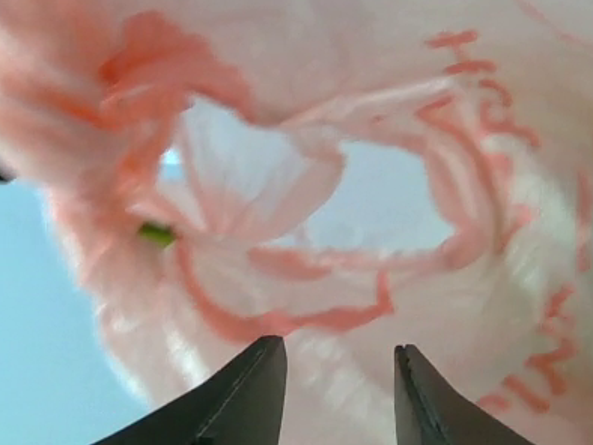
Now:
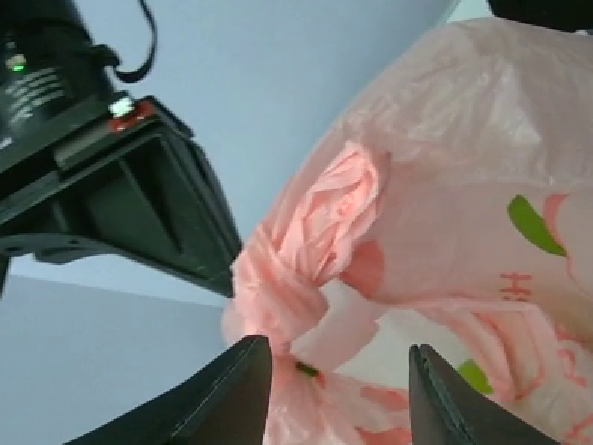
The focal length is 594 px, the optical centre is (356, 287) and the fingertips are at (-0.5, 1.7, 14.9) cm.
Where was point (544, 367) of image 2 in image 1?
[531, 193]
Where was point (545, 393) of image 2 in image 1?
[527, 239]
